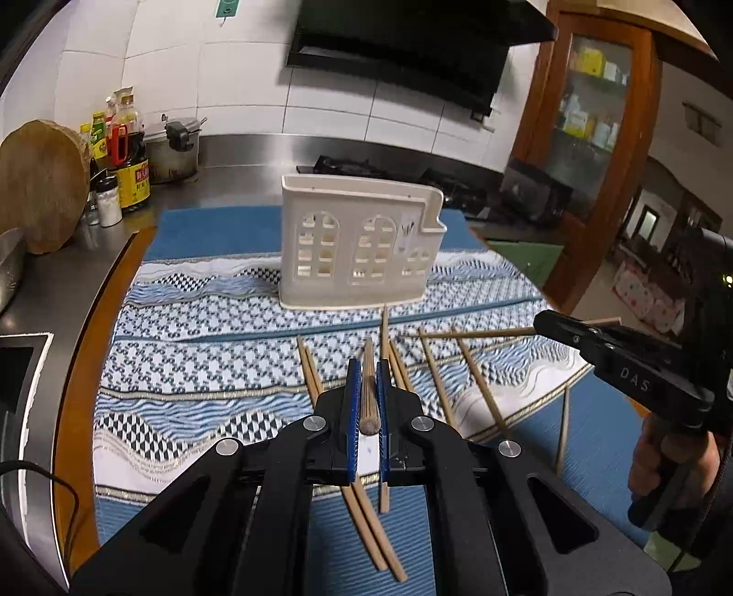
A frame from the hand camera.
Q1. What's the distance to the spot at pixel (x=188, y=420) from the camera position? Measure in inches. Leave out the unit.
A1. 7.4

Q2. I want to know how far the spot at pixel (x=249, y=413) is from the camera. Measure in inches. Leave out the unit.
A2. 8.4

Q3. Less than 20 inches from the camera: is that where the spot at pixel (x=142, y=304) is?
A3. yes

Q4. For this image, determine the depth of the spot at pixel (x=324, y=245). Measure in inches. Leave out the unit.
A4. 11.1

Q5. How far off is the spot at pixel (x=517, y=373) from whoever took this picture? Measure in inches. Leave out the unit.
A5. 12.3

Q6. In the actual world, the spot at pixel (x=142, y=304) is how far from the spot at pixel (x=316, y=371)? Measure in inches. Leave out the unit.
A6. 9.4

